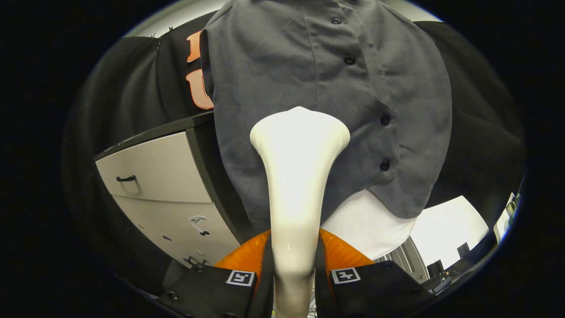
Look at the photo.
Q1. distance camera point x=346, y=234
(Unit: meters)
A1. 0.257 m

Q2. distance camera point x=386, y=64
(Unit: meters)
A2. 0.163 m

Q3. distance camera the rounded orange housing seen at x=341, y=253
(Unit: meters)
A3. 0.085 m

